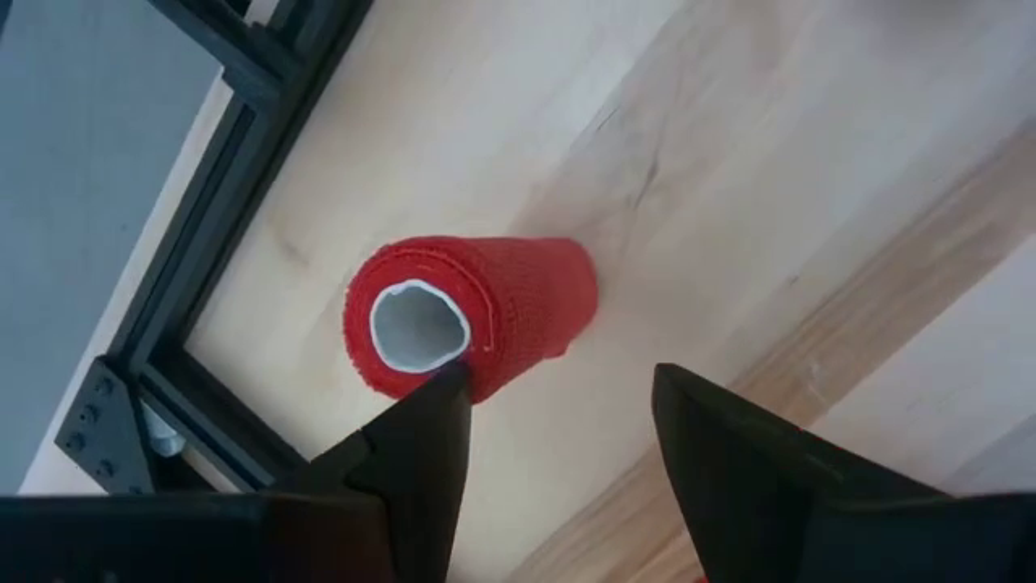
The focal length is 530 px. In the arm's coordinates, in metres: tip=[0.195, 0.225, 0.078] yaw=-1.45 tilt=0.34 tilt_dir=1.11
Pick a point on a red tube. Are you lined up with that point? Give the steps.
Red tube: at (484, 316)
Where the gripper would land: (622, 305)
Gap right in the picture ≈ -0.020 m
Gap up in the picture ≈ 0.013 m, ignoring height (the point only appears below the landing spot because of the viewpoint)
Picture right, in the arm's axes = (cos(yaw), sin(yaw)) = (cos(-1.45), sin(-1.45)) = (0.121, -0.993)
Picture up, in the arm's axes = (-sin(yaw), cos(yaw)) = (0.993, 0.121)
Move = gap right · picture right + gap up · picture up = -0.020 · (0.121, -0.993) + 0.013 · (0.993, 0.121) = (0.010, 0.021) m
Target = tip + move = (0.195, 0.225) + (0.010, 0.021) = (0.205, 0.246) m
Distance to move = √(0.010² + 0.021²) = 0.023 m
Lined up (within 0.02 m)? 0.023 ≥ 0.02, so no
